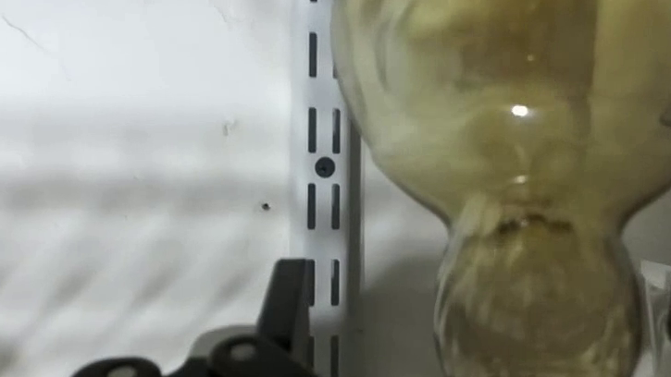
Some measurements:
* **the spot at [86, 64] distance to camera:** 29.0 centimeters
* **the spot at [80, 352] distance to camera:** 28.3 centimeters
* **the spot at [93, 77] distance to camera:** 29.0 centimeters
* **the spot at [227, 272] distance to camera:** 29.3 centimeters
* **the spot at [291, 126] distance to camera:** 29.9 centimeters
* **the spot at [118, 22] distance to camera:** 29.2 centimeters
